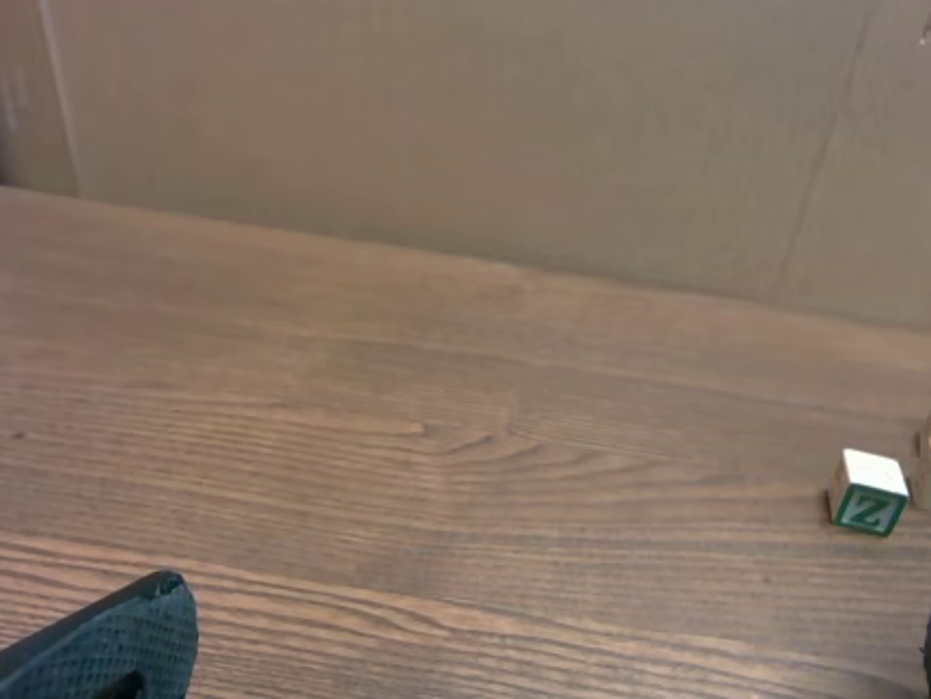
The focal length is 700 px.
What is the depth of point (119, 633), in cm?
7.5
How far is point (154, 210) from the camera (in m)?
0.617
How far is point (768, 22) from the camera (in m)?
0.511
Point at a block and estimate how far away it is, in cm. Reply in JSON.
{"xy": [865, 492], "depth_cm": 36.3}
